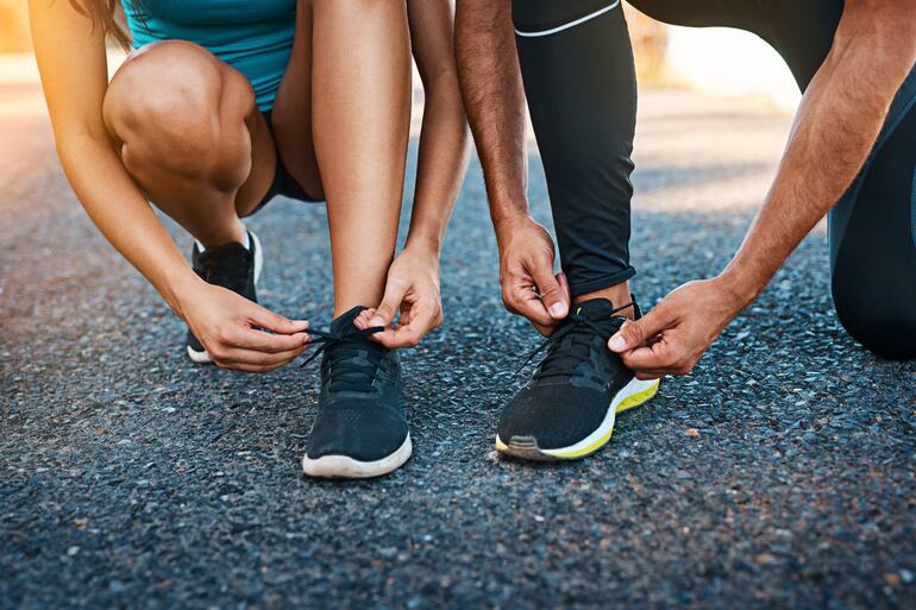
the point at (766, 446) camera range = 1.29 metres
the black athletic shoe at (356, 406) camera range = 1.30 metres
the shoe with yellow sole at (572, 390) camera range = 1.31 metres
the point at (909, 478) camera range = 1.21 metres
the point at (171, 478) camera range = 1.30 metres
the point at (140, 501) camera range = 1.25 metres
